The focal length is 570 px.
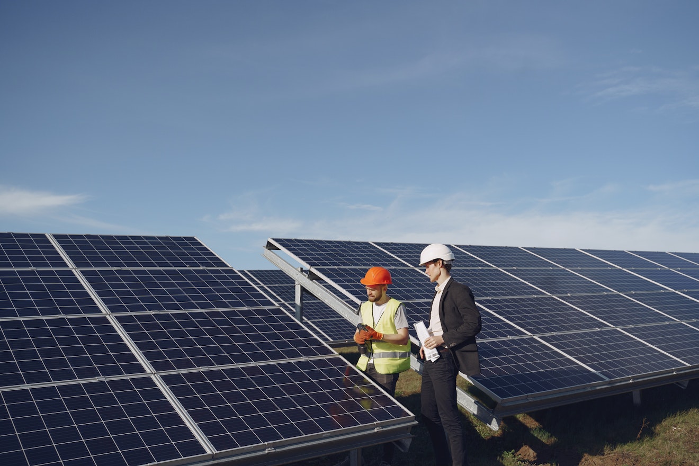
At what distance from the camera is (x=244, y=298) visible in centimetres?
1052

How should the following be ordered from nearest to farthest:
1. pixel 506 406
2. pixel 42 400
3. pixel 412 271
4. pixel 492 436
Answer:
pixel 42 400 → pixel 506 406 → pixel 492 436 → pixel 412 271

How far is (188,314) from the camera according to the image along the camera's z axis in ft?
31.2

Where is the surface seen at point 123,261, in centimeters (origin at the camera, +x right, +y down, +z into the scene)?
(-438, 56, 1112)

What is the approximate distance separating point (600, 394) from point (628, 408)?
278 centimetres

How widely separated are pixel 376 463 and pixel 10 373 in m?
5.70

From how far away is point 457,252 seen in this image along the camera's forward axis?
58.9 ft

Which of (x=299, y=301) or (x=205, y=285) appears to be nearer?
(x=205, y=285)

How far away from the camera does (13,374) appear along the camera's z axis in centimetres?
704

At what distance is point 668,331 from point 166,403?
42.1 feet

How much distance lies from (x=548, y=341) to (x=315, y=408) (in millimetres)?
6556

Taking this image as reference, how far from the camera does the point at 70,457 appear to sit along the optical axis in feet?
19.3

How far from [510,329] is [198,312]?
21.6 ft

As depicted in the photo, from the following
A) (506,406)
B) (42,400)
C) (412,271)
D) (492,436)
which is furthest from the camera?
(412,271)

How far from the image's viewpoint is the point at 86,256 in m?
11.1

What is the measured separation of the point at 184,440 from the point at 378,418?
8.34 ft

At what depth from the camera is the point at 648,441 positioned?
36.4 feet

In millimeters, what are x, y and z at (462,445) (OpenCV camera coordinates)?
(1475, 2781, 7516)

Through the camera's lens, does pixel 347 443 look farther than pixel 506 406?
No

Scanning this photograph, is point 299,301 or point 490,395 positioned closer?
point 490,395

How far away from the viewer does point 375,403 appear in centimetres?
799

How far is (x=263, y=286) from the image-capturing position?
21.1 meters

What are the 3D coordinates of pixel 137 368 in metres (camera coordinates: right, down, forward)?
(-2.83, 1.82, 7.67)
